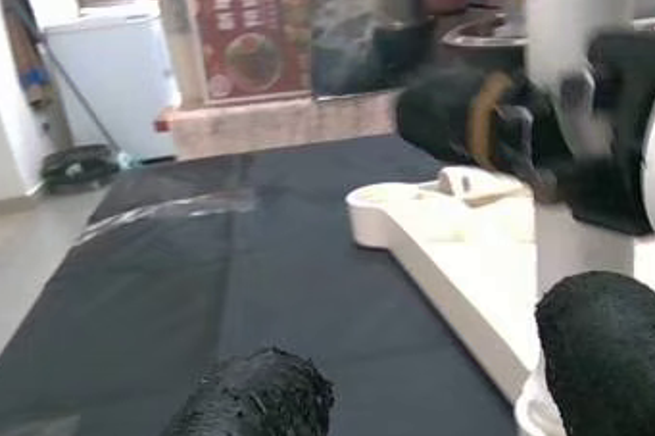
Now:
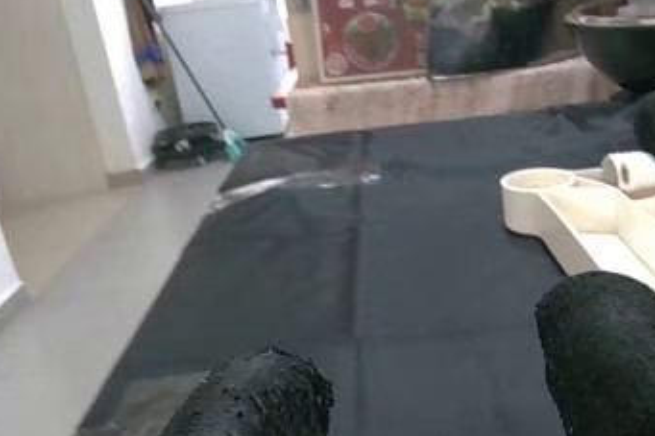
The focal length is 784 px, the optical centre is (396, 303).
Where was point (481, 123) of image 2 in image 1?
[361, 145]
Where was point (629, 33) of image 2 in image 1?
[503, 52]
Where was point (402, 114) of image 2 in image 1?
[290, 135]
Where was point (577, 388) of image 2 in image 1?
on the gripper
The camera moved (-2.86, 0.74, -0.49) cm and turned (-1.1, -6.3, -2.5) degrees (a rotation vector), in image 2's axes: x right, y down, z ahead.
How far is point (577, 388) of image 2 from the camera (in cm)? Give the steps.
In image 1: it moves with the camera, so can't triangulate
Depth ≈ 8.8 cm
